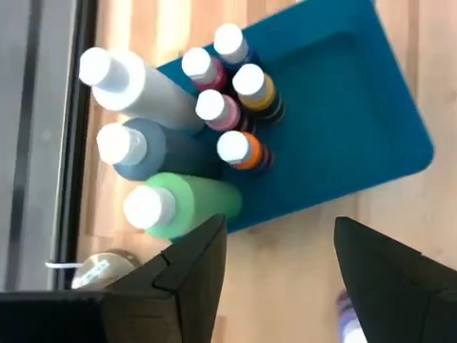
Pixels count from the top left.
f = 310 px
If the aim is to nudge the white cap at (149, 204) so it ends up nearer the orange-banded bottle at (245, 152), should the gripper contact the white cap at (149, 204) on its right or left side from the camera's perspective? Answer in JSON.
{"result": "left"}
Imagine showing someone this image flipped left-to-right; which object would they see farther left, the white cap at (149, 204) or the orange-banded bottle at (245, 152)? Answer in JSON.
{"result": "the orange-banded bottle"}
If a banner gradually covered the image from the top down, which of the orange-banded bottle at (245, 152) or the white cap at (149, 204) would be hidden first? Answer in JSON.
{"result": "the orange-banded bottle"}
